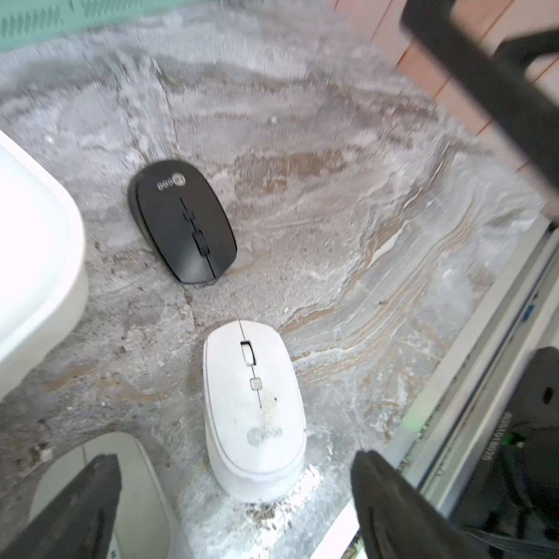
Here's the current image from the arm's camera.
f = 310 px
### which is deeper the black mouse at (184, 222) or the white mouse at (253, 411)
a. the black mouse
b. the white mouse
a. the black mouse

